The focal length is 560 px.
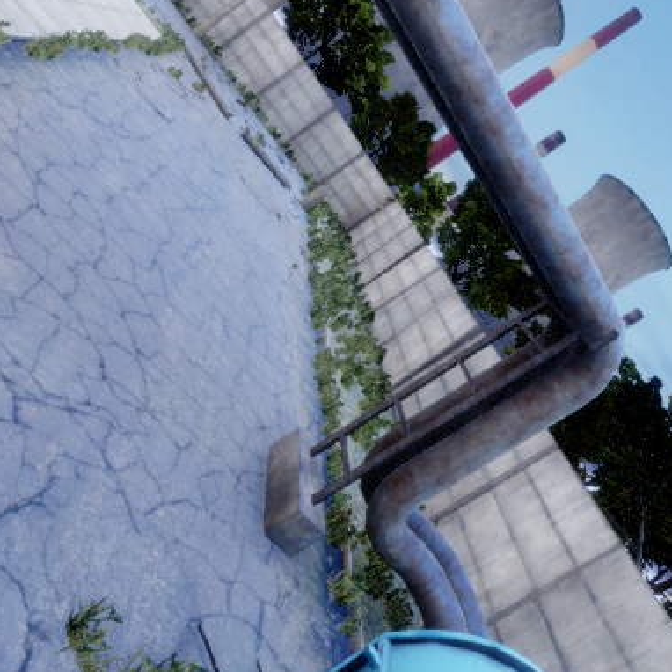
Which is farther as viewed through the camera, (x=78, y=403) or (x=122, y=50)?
(x=122, y=50)

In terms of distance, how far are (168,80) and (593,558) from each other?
17065mm

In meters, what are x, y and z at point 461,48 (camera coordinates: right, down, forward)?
(1.22, -2.78, 5.15)

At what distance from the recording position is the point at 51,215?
758cm

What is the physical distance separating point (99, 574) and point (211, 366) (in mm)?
4257

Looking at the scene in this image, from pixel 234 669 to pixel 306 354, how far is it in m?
8.29

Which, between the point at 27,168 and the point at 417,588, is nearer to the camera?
the point at 27,168

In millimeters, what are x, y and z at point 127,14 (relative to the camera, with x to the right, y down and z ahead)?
(-6469, -10127, 17613)

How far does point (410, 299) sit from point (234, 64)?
55.3 feet

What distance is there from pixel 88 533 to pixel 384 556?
4.46m

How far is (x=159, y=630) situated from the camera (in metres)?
5.23

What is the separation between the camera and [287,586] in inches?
292

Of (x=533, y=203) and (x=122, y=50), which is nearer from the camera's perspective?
(x=533, y=203)

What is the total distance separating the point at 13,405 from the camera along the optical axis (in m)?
5.33

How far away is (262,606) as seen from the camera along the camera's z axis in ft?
22.2

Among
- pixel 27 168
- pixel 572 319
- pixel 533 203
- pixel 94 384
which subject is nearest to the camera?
pixel 533 203

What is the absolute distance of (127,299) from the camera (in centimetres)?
800

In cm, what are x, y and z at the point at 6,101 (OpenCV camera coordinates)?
(-465, -338, 823)

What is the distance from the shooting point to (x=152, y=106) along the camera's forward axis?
14.3 metres

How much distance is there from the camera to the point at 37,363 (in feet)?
19.3

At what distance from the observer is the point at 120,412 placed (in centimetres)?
654

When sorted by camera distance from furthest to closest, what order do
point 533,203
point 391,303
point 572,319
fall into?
point 391,303 → point 572,319 → point 533,203

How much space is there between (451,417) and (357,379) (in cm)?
884
